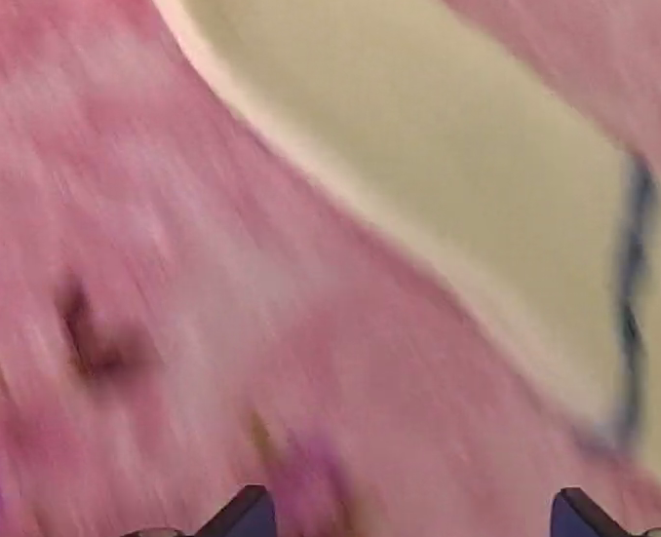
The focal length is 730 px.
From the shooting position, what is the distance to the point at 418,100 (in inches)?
9.78

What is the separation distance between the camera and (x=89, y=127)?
185 mm

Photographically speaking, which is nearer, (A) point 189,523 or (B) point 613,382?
(A) point 189,523

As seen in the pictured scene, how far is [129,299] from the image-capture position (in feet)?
0.591

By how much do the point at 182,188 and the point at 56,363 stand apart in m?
0.059

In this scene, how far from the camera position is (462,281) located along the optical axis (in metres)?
0.240

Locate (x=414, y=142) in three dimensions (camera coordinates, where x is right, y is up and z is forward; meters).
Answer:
(0.028, 0.043, 0.242)

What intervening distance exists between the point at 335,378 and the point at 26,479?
0.092m

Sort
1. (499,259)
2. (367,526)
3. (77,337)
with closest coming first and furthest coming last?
(77,337) < (367,526) < (499,259)

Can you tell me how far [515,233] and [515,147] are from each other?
3.6cm

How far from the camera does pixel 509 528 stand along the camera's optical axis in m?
0.224

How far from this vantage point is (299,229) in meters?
0.212

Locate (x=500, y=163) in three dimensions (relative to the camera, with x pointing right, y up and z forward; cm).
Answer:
(6.3, 4.0, 26.3)

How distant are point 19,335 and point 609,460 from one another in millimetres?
213

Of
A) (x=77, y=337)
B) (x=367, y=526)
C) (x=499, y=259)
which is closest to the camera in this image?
(x=77, y=337)

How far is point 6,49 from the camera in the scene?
0.580 feet

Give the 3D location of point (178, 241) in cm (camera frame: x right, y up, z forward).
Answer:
(-4.1, 0.8, 19.2)

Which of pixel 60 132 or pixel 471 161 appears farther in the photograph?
pixel 471 161

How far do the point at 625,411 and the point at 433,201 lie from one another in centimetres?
11.8

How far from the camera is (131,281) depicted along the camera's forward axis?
0.597ft

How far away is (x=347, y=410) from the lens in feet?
0.674

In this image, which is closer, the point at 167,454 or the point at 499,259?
the point at 167,454

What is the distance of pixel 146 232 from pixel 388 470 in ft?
0.319
